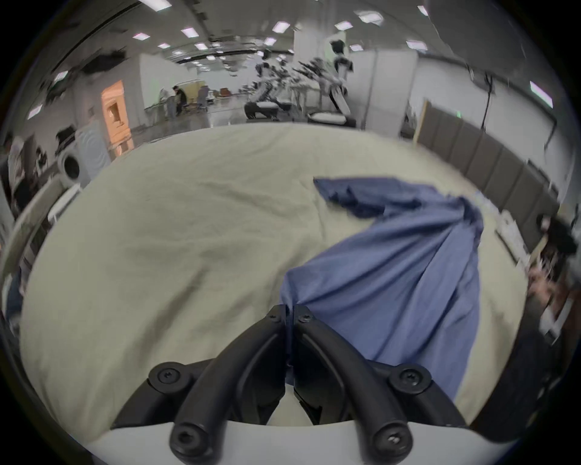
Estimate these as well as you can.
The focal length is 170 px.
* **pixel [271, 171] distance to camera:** 34 centimetres.
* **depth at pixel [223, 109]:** 469 centimetres.
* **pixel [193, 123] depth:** 333 centimetres.
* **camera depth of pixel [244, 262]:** 18 centimetres.
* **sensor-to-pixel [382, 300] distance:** 16 centimetres.
